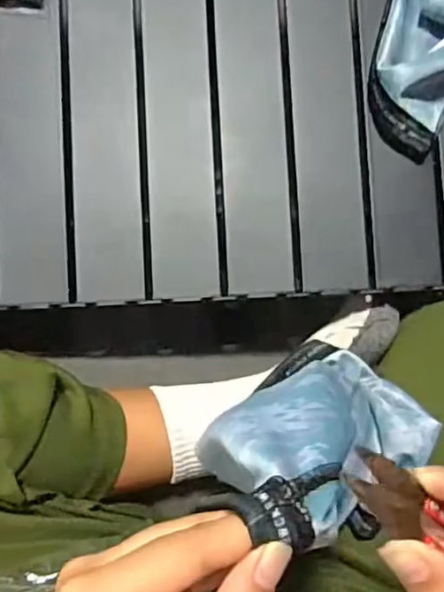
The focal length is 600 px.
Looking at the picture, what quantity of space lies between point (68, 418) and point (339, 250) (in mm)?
241

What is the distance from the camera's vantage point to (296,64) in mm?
497

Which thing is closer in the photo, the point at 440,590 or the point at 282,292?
the point at 440,590

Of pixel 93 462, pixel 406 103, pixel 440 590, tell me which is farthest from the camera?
pixel 406 103

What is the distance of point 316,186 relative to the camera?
0.484 metres

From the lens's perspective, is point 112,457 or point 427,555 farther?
point 112,457

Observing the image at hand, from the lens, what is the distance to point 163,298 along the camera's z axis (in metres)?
0.466

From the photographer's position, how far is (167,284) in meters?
0.466

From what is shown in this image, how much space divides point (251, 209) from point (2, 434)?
9.64 inches

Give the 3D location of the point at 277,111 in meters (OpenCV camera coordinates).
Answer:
(0.044, -0.144, 0.483)

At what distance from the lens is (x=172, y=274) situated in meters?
0.467

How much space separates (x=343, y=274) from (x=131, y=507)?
243mm

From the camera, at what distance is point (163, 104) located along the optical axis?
46.5cm

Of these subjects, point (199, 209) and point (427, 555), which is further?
point (199, 209)

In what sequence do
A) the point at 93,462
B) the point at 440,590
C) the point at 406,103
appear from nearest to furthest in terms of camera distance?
1. the point at 440,590
2. the point at 93,462
3. the point at 406,103

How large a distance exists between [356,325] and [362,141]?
148mm

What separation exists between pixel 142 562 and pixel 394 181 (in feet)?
1.240

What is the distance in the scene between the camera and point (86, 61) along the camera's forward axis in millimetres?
493

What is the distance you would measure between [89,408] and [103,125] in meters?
0.221

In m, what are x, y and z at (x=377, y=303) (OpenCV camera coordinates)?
(0.127, 0.007, 0.486)

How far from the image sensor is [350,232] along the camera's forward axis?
0.476 metres

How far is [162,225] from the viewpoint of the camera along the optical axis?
0.469 metres

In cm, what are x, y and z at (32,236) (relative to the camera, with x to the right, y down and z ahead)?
(-14.5, -4.4, 47.0)
